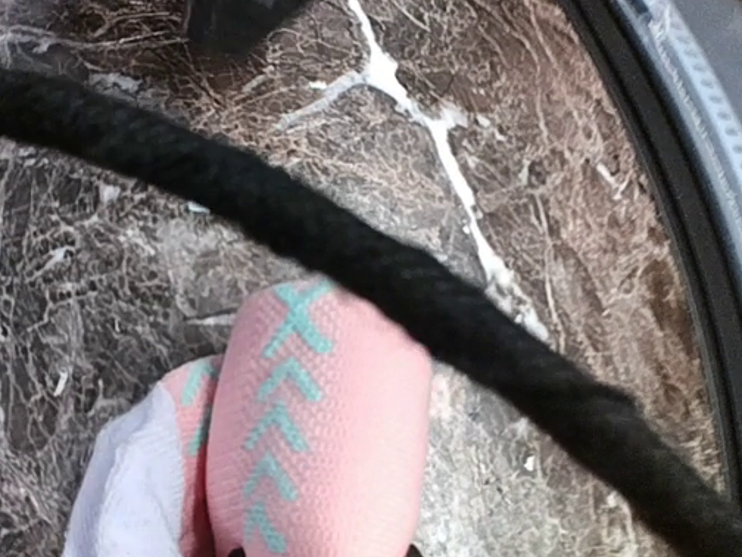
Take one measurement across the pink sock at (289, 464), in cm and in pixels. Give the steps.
Physical span ≈ 3.9 cm
Opposite edges: (208, 455), (420, 481)
Span in pixels = √((420 − 208)² + (481 − 455)²) = 214 px
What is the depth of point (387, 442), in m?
0.08
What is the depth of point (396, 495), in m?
0.08
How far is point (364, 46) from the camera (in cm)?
15.5
